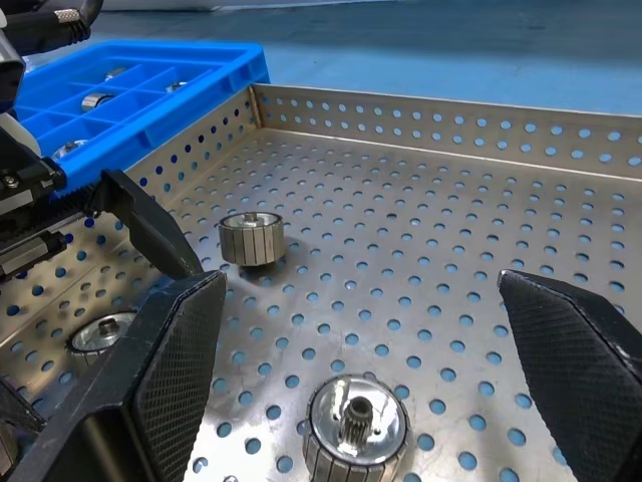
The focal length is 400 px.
shallower of pixel 115,45 and pixel 357,91: Pixel 357,91.
pixel 249,307 depth: 20.2cm.
the roller located at 355,427 depth estimate: 12.6cm.
